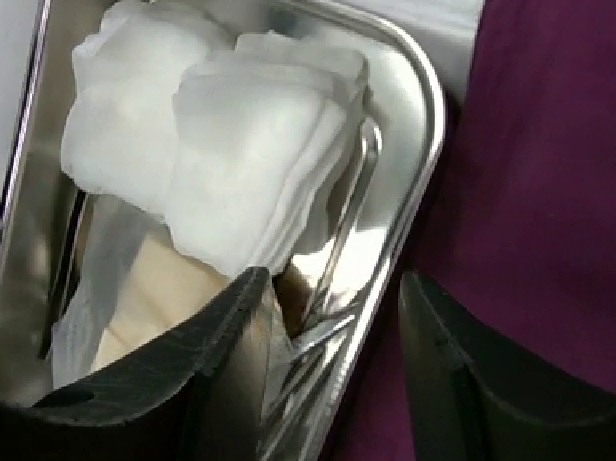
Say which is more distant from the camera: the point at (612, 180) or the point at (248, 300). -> point at (612, 180)
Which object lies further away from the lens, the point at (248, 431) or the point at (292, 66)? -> point at (292, 66)
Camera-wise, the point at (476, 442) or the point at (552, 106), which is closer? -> point at (476, 442)
